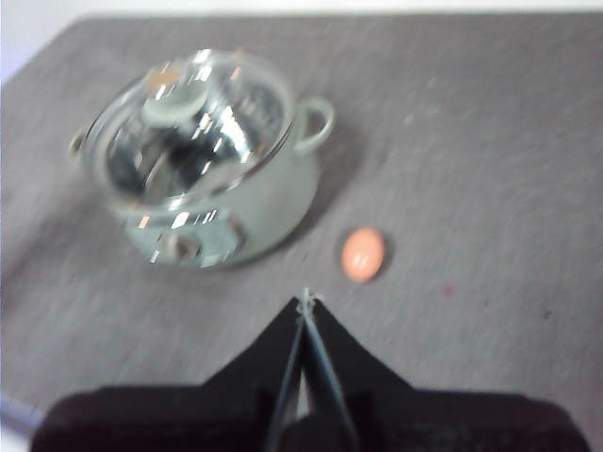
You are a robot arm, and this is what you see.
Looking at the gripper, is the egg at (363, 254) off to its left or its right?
right
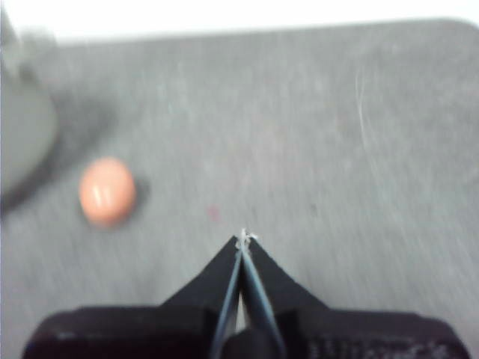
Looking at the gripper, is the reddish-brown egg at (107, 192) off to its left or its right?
left
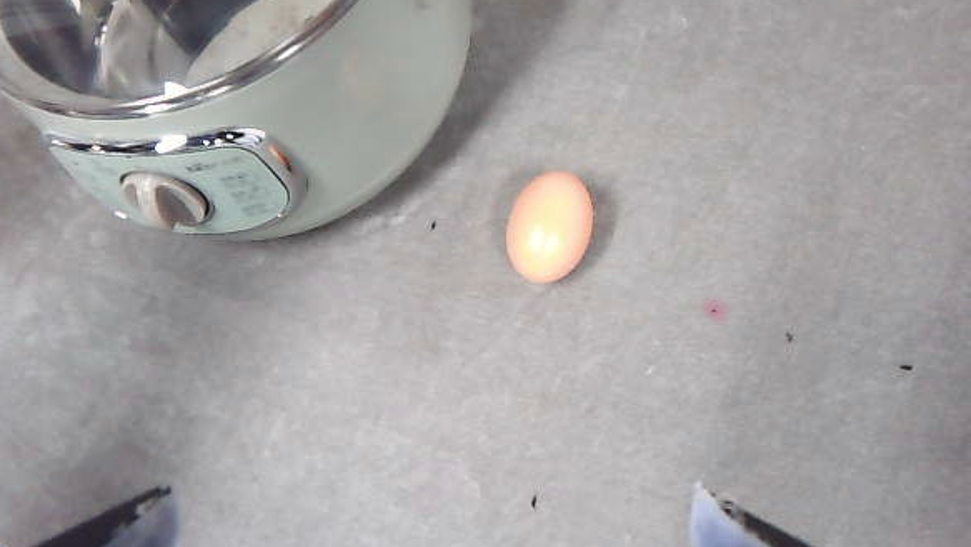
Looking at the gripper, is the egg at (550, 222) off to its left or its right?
right
